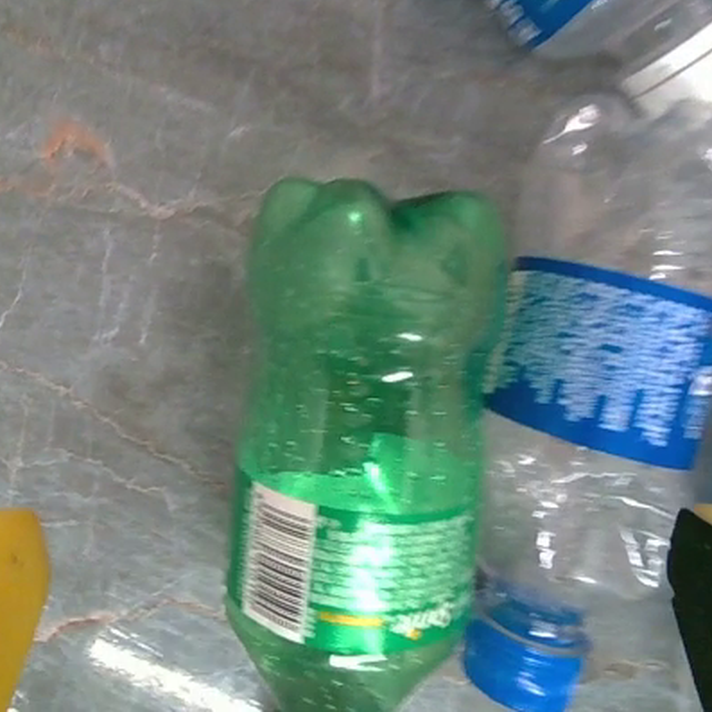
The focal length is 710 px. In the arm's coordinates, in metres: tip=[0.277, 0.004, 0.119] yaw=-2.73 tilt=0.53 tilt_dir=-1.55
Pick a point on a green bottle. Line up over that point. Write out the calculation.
Green bottle: at (359, 445)
Spot straight below the gripper: (295, 457)
Error right in the image: about 0.013 m
Error up in the image: about 0.003 m
Image right, in the arm's axes = (cos(yaw), sin(yaw)) = (cos(-2.73), sin(-2.73)) = (-0.916, -0.400)
Image up, in the arm's axes = (-sin(yaw), cos(yaw)) = (0.400, -0.916)
Move = error right * image right + error up * image up = 0.013 * (-0.916, -0.400) + 0.003 * (0.400, -0.916) = (-0.011, -0.008) m
Target = tip + move = (0.277, 0.004) + (-0.011, -0.008) = (0.266, -0.004) m
Length of the move = sqrt((-0.011)^2 + (-0.008)^2) = 0.014 m
Lined up to begin with (within 0.02 m)? 0.014 < 0.02, so yes
